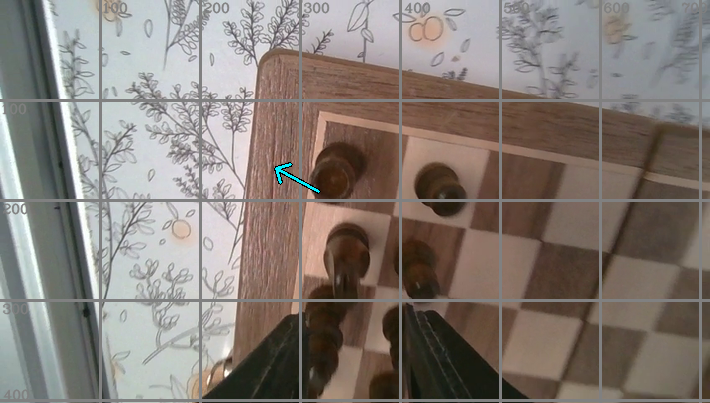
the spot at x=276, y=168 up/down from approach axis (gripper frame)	26 millimeters up.
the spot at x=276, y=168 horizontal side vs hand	Left.
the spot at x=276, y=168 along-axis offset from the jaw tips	55 millimeters.
